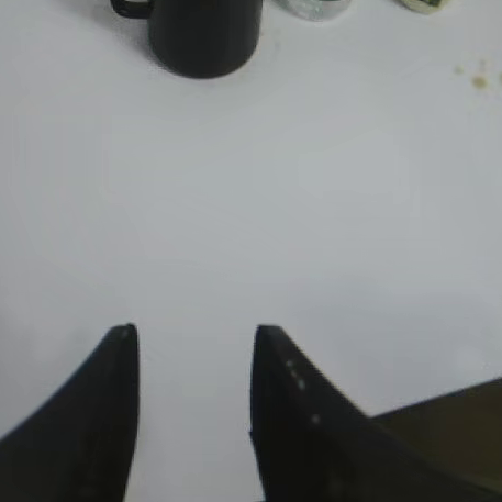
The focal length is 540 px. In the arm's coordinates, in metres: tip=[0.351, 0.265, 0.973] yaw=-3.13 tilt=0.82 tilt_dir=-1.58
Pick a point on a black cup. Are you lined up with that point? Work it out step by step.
Black cup: pixel (202, 18)
Where the gripper would land if it went straight down: (175, 443)
Offset right in the picture ≈ 0.012 m
Offset up in the picture ≈ 0.272 m
Picture right, in the arm's axes = (cos(yaw), sin(yaw)) = (cos(-3.13), sin(-3.13)) = (-1.000, -0.012)
Picture up, in the arm's axes = (-sin(yaw), cos(yaw)) = (0.012, -1.000)
Move = offset right × picture right + offset up × picture up = 0.012 × (-1.000, -0.012) + 0.272 × (0.012, -1.000) = (-0.009, -0.272) m
Target = tip + move = (0.351, 0.265) + (-0.009, -0.272) = (0.342, -0.007) m
Distance to move = √((-0.009)² + (-0.272)²) = 0.272 m
Lined up (within 0.02 m)? 0.272 ≥ 0.02, so no
